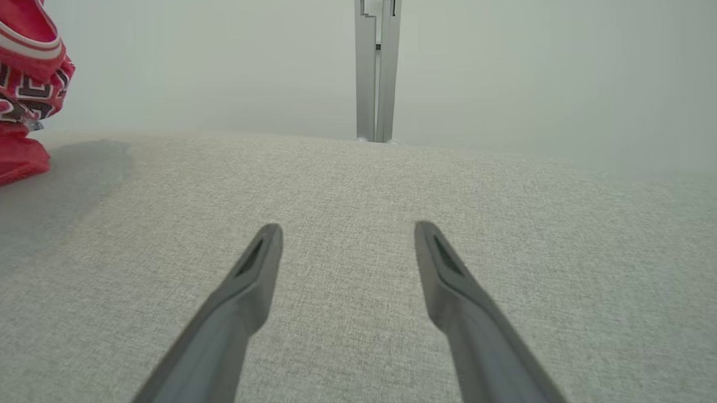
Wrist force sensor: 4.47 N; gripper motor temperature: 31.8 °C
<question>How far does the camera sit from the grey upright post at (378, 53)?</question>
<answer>about 61.4 cm</answer>
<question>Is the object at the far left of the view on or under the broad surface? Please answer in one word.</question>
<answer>On</answer>
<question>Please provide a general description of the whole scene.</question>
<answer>Two dark gripper fingers extend over a broad, pale grey textured surface that is largely empty. A red item with white and dark markings is partly visible at the left edge. A grey metal post stands at the far side against a pale, plain background.</answer>
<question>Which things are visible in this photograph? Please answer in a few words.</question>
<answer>Gripper fingers, textured surface, red patterned item, grey metal post</answer>
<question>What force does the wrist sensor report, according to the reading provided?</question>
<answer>The wrist force sensor reports 4.47 N.</answer>
